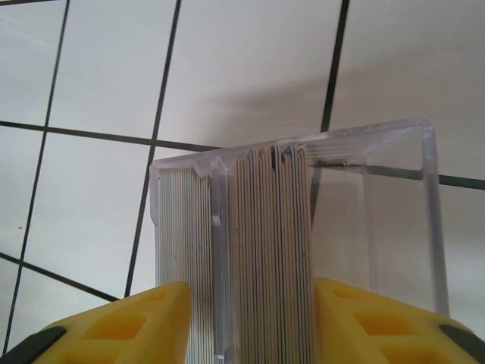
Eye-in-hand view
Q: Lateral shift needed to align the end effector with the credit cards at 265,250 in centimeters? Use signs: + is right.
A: 0.4
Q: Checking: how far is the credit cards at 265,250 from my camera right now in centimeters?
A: 8.2
